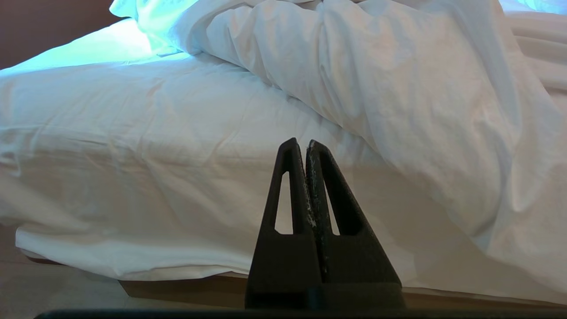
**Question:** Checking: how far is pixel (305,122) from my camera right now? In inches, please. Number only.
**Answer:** 15.0

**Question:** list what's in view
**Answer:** A bed with white bedding, a bit of floor, a brownish wall and the black gripper fingers.

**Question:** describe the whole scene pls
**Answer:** The camera faces the side of a bed covered in rumpled white bedding, with some of it bunched up and hanging over the side. Bluish light falls on the bedding near the top. Black gripper fingers stick up from the bottom of the frame.

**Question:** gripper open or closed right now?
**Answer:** closed, or very nearly

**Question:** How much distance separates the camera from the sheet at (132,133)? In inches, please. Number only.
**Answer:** 15.4

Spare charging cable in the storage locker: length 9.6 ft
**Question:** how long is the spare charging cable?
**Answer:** 9.6 ft

